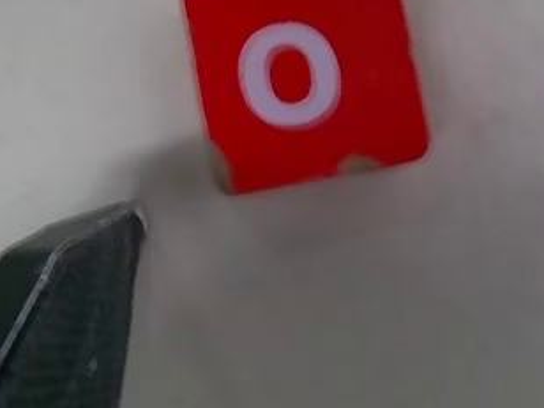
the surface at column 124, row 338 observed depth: 0.092 m
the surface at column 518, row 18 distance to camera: 0.108 m
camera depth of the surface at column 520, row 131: 0.108 m
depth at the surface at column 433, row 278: 0.107 m
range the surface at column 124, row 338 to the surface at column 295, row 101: 0.040 m
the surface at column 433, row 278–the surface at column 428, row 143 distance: 0.021 m
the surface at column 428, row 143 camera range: 0.104 m
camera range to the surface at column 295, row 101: 0.100 m
